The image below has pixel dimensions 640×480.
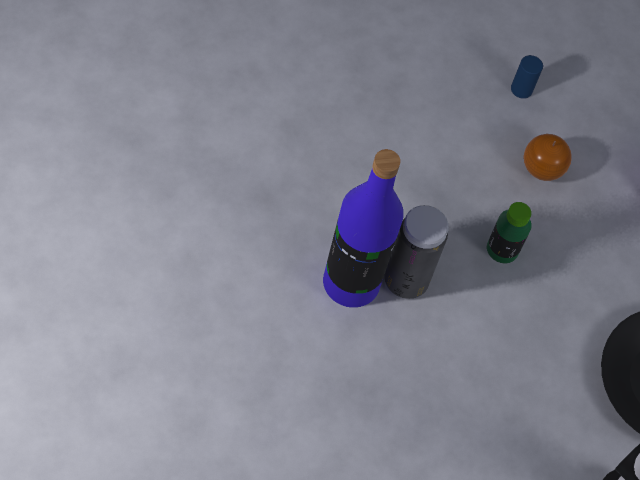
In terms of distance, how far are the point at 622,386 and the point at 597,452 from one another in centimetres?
9.7

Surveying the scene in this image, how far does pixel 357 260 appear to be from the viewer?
1.832 metres

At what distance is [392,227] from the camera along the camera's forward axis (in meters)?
1.782

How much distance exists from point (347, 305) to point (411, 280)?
93mm

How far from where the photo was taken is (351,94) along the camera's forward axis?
210.6 centimetres

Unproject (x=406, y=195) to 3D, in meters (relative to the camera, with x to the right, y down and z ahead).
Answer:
(0.118, -0.061, 2.035)

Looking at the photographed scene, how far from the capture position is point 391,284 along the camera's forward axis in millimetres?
1941

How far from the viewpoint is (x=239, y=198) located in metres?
2.002

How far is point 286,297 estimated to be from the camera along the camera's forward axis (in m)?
1.938

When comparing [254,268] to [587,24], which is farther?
[587,24]

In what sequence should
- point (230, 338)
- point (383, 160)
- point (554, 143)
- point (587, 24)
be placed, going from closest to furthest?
1. point (383, 160)
2. point (230, 338)
3. point (554, 143)
4. point (587, 24)

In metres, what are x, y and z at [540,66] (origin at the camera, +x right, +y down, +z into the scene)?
(0.309, -0.243, 2.091)

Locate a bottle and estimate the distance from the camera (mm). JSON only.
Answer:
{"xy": [365, 235], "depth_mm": 1779}

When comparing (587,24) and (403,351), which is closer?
(403,351)

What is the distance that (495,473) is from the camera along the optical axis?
185.3cm

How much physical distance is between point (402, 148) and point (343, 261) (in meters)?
0.282

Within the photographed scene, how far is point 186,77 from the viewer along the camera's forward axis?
6.847 feet

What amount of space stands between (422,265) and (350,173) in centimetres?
22.8

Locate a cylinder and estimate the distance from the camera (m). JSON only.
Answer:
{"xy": [526, 76], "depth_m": 2.092}
